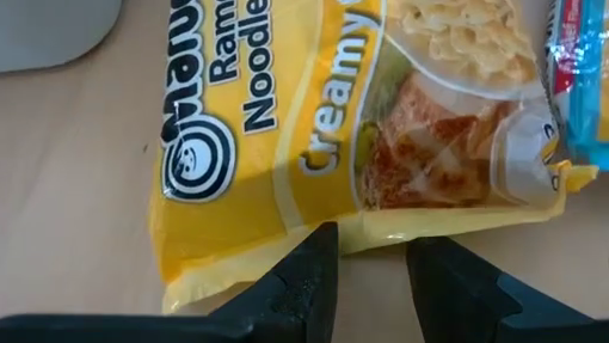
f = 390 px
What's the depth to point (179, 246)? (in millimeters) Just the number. 106
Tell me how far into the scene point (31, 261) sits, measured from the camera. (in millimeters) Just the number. 128
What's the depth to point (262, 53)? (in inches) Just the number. 4.1
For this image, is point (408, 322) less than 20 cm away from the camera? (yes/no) Yes.
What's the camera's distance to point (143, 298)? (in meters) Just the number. 0.116
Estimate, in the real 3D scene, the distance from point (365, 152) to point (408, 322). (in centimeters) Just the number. 4.7
